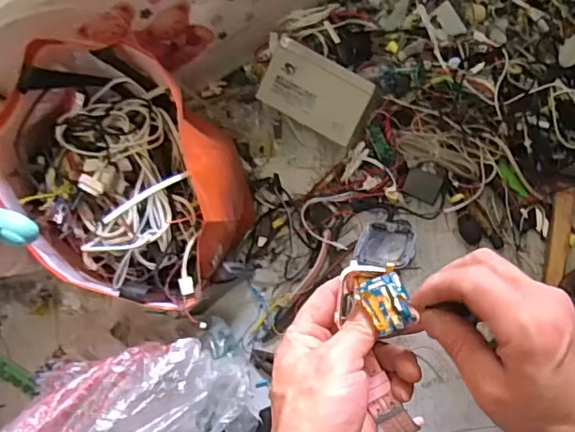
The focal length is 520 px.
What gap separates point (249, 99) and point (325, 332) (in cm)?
59.9

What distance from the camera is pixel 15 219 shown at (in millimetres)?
566

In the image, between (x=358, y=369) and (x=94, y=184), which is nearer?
(x=358, y=369)

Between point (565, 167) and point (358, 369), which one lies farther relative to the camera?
point (565, 167)

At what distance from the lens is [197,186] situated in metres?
0.61

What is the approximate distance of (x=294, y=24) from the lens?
2.655ft

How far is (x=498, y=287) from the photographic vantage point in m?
0.26

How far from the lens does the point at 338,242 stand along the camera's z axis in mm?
780

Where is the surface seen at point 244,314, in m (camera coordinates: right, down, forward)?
(-0.058, 0.146, 0.776)

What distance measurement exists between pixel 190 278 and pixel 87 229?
5.85 inches

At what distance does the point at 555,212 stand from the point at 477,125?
17.0 centimetres

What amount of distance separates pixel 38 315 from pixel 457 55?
72.4 centimetres

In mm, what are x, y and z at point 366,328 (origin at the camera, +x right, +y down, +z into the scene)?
(50, 70, 320)

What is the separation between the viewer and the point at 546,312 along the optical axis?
254mm

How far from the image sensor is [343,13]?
2.786 ft

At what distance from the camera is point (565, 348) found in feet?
0.80

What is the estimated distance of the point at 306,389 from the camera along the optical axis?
0.29 m

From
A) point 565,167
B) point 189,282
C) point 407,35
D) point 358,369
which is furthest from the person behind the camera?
point 407,35

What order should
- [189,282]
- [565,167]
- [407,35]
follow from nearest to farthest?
1. [189,282]
2. [565,167]
3. [407,35]

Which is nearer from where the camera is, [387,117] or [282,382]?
[282,382]

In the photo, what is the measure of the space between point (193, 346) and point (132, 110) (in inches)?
12.32

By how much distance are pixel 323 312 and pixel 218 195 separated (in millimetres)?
336

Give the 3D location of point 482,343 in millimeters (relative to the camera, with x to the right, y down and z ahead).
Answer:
(111, 72, 278)
